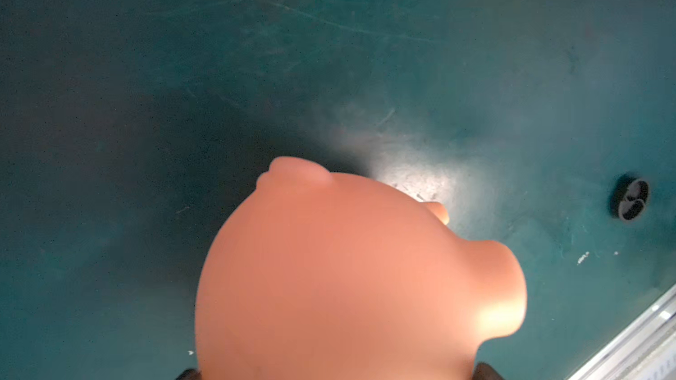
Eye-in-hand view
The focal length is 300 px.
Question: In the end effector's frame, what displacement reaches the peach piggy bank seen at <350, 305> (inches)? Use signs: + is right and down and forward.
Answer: [+0, -1, +0]

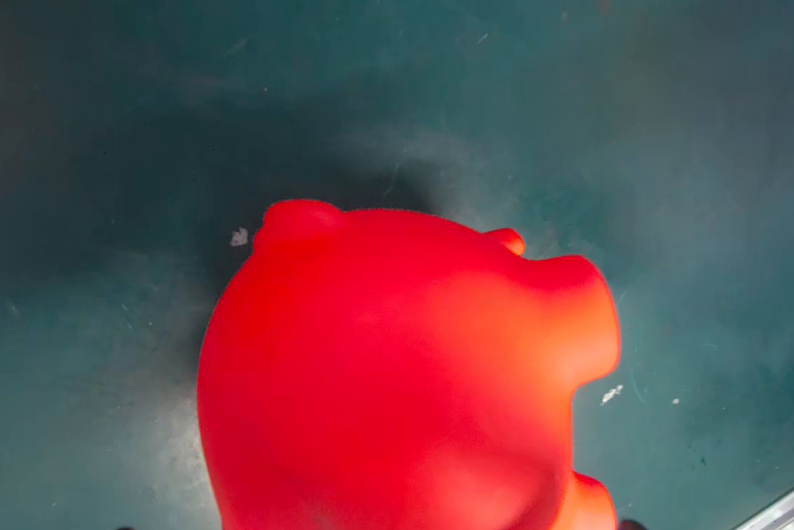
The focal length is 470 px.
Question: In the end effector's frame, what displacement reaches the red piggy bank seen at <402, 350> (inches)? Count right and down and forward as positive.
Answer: [+0, -1, +1]

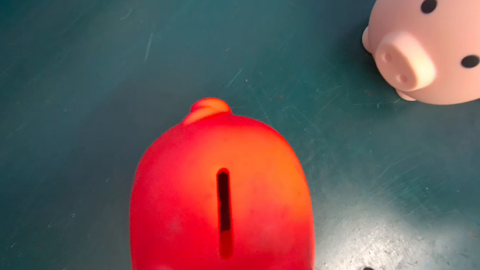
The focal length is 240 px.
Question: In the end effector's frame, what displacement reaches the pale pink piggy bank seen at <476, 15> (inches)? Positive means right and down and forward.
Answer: [+5, -3, +3]

